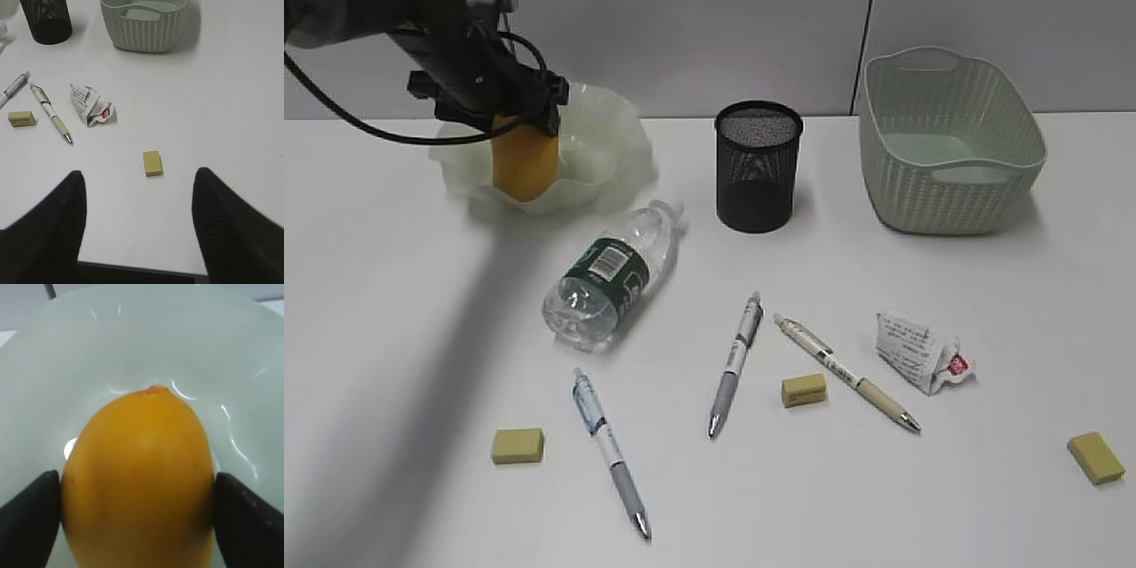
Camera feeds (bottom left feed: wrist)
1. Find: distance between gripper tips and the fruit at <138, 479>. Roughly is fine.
0.03 m
